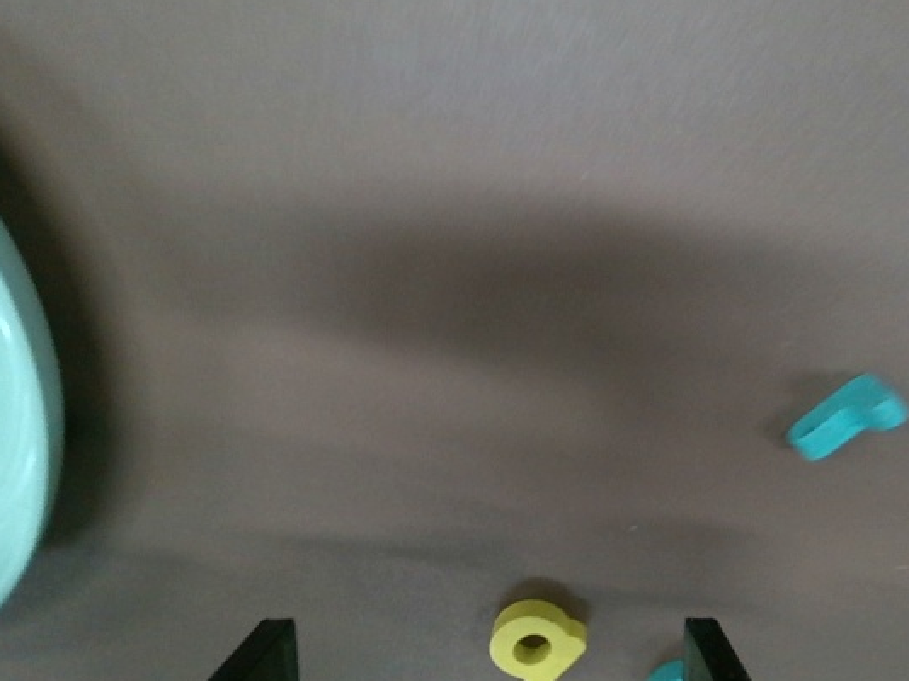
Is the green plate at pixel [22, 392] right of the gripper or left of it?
left
